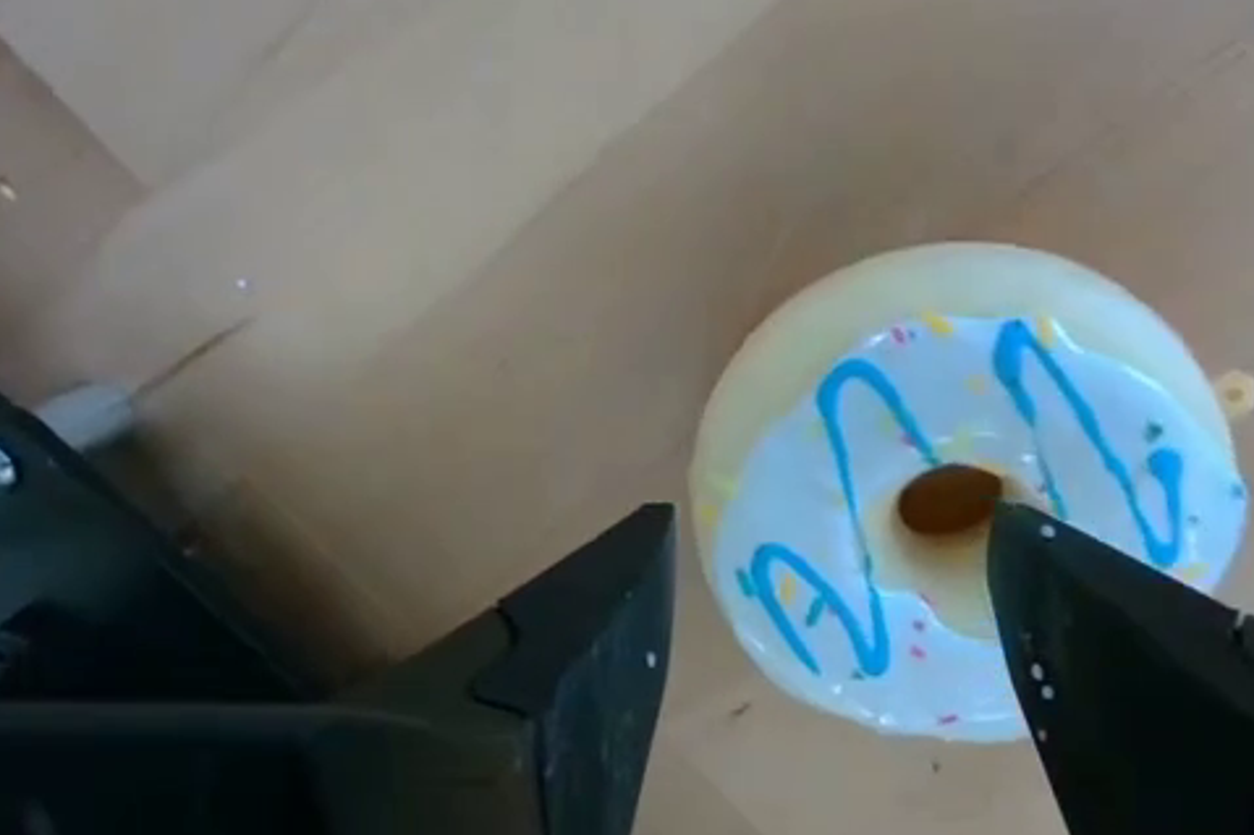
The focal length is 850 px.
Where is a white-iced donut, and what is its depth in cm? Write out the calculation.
Location: (964, 354)
Endpoints: (742, 643), (1160, 320)
Apparent size = √((1160 − 742)² + (643 − 320)²) = 528 px
Actual size ≈ 7.3 cm
Depth = focal length × actual size / apparent size = 850 × 7.3 / 528 = 11.8 cm
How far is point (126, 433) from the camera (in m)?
0.16
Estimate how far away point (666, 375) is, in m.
0.14
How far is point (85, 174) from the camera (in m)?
0.14
